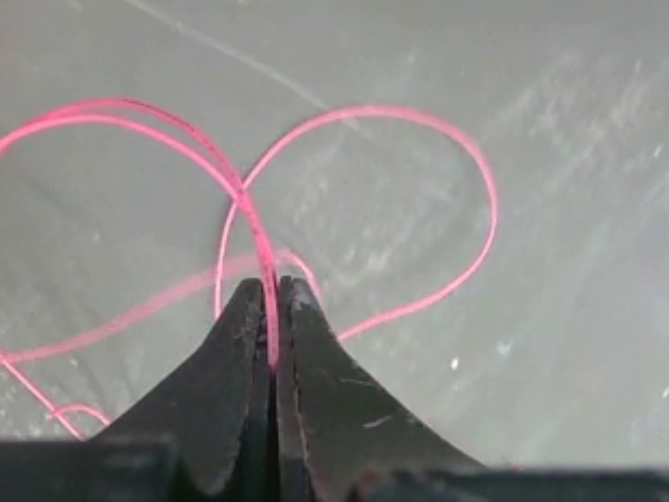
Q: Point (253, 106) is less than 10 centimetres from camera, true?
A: No.
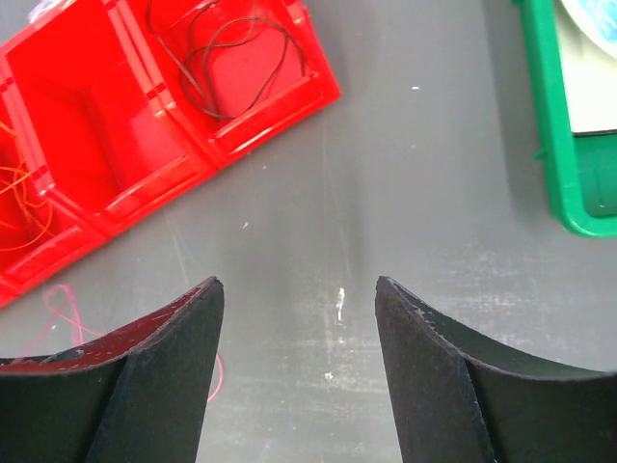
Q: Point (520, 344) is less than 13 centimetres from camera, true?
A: No.
